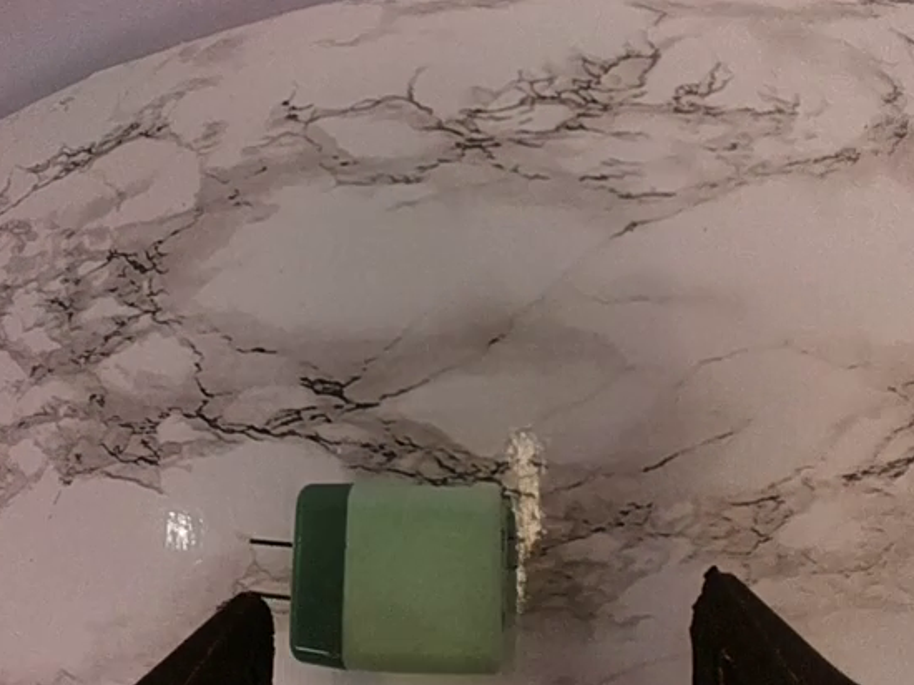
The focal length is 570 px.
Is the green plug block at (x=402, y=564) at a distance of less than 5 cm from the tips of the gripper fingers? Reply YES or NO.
YES.
